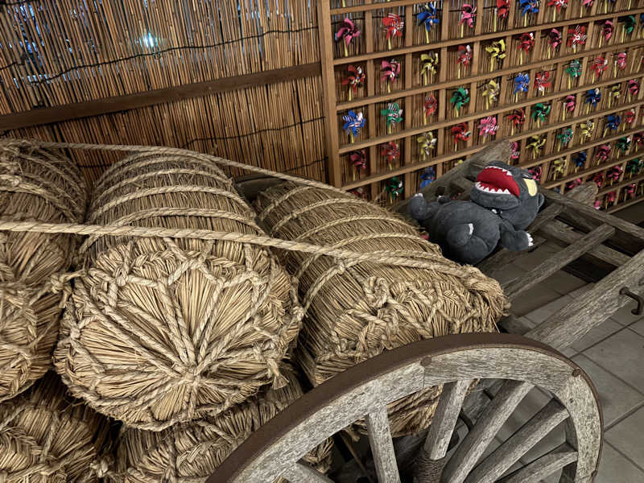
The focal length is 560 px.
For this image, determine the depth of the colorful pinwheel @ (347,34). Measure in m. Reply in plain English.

It's 1.93 meters away.

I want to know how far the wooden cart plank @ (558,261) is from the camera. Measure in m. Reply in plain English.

That's 1.63 meters.

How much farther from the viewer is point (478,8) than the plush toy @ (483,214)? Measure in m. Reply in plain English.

0.52 meters more distance.

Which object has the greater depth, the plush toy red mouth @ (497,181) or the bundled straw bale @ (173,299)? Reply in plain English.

The plush toy red mouth sits farther back.

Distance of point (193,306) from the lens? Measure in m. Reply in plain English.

Estimated at 1.00 meters.

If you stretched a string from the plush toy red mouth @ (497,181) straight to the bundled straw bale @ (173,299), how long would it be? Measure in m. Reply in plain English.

Straight line: 1.13 meters.

